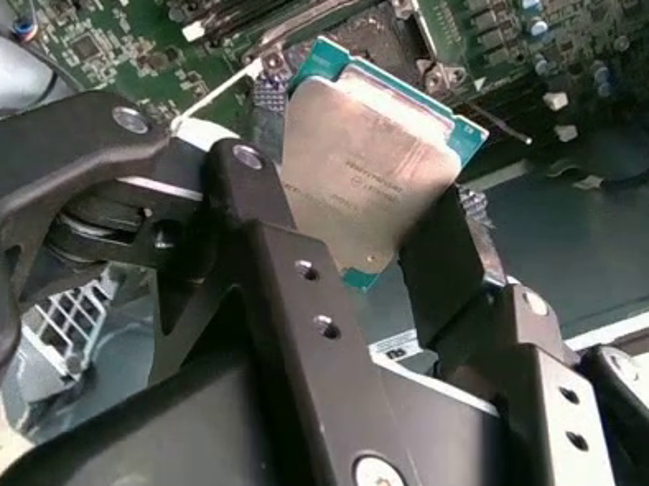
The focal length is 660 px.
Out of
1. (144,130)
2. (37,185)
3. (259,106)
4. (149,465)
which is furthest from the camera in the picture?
(259,106)

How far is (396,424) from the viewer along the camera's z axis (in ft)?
0.24

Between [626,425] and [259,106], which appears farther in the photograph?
[259,106]

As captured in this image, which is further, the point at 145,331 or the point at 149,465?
the point at 145,331

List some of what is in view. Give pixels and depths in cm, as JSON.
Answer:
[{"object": "cpu", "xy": [366, 155], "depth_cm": 13.6}]

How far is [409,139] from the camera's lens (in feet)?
0.44

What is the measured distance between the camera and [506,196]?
0.36 metres

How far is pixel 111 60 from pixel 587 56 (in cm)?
25.0

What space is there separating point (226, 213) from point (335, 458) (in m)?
0.04

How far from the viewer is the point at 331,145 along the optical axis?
13.6 centimetres

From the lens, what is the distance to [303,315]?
3.11 inches

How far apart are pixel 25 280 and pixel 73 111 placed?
0.03 metres

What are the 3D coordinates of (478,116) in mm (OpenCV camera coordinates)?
(84, -69, 355)

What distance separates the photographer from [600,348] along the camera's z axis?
0.12 meters

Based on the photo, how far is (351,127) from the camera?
13.4cm

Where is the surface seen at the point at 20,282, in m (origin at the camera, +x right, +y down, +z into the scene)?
(-0.042, 0.006, 0.090)

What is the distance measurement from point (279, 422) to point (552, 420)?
39 mm

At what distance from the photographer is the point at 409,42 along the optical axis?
0.33 meters
